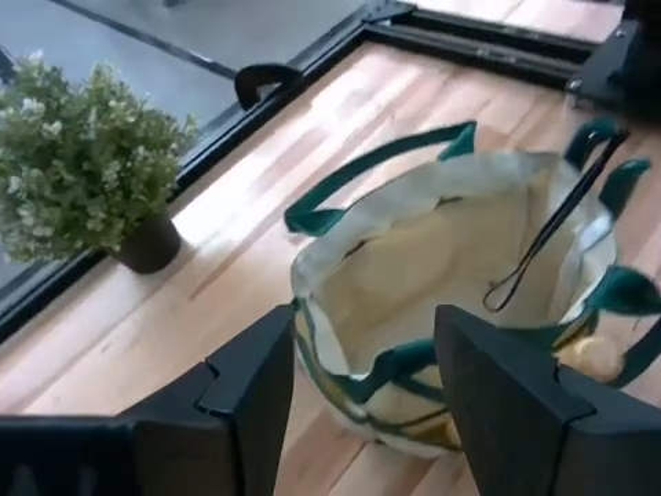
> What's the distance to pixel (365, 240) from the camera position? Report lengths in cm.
29.8
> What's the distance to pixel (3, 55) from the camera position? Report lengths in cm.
234.3
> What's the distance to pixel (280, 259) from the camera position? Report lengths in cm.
45.7
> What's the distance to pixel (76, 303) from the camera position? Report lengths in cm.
48.0
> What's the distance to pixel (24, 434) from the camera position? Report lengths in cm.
3.4
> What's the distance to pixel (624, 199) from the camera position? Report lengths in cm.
23.8
